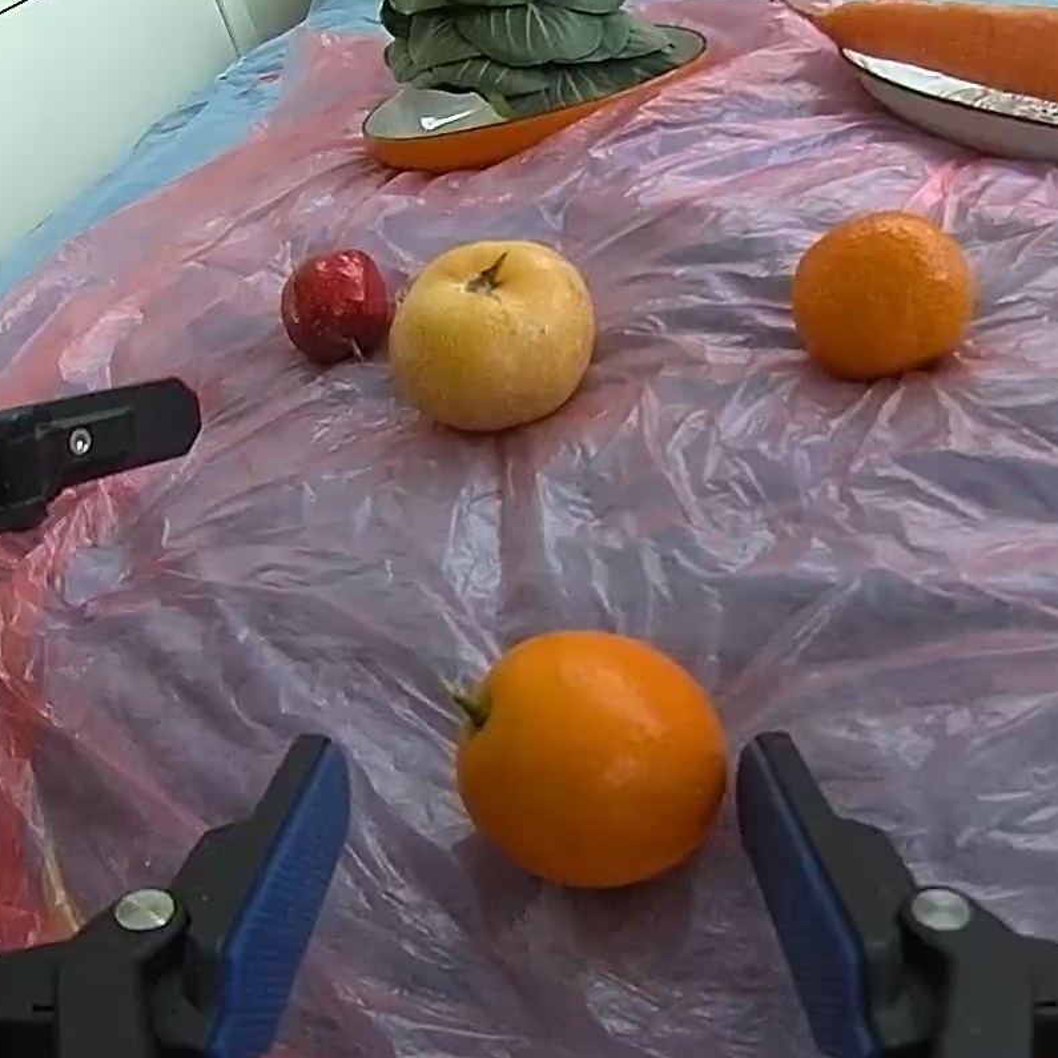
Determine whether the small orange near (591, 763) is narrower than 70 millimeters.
Yes
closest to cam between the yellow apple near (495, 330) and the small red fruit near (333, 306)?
The yellow apple
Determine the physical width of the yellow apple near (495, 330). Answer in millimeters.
51 millimeters
